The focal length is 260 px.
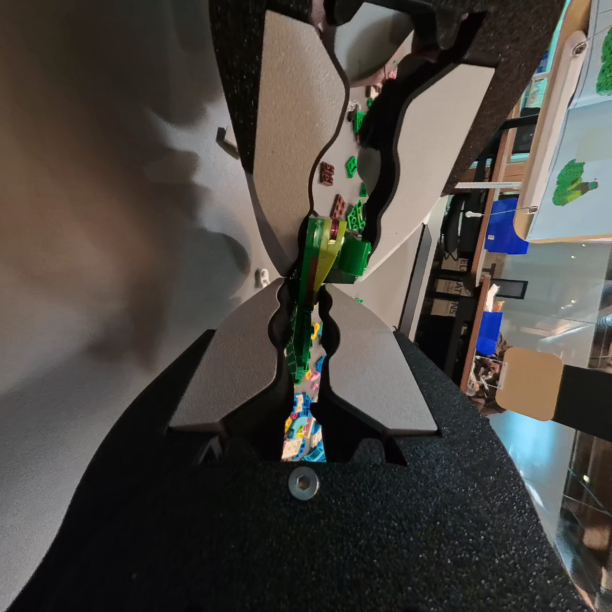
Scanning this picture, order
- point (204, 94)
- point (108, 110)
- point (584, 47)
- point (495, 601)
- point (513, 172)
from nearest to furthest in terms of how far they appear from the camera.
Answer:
point (495, 601) < point (108, 110) < point (204, 94) < point (584, 47) < point (513, 172)

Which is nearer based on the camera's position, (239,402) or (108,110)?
(239,402)

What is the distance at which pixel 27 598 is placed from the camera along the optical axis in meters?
0.04

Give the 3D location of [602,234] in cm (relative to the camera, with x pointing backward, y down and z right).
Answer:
(-42.3, -11.8, 48.9)

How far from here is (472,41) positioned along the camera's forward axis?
0.07 m

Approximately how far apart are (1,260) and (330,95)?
121mm

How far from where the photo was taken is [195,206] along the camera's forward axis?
5.40 inches

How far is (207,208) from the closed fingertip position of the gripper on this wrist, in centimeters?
7.1

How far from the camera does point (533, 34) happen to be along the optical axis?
0.246ft

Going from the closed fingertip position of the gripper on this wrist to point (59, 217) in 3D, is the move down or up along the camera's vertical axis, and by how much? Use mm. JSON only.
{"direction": "up", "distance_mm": 23}

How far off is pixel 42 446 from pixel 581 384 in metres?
1.81

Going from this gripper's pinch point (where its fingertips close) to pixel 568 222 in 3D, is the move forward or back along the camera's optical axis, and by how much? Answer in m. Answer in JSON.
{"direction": "forward", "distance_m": 0.280}

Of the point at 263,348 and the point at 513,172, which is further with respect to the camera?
the point at 513,172

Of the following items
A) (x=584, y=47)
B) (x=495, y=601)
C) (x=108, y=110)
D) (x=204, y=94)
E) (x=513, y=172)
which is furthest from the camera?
(x=513, y=172)

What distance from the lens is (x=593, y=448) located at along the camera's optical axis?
105.59 inches

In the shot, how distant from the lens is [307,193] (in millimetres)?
99

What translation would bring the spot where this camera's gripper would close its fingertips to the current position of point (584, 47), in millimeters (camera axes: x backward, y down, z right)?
(-153, -288, 321)

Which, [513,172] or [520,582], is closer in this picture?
[520,582]

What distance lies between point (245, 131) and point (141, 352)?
111 mm

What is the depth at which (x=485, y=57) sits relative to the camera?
77 mm

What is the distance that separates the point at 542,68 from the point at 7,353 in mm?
5354

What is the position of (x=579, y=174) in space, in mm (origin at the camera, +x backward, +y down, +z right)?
(-375, -192, 399)

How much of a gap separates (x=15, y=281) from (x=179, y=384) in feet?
0.25

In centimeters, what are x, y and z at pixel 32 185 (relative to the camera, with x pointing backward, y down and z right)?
(-8.9, -4.2, -9.5)

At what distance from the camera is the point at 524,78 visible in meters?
0.08

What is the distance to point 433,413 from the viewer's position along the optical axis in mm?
66

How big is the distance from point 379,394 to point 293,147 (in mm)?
84
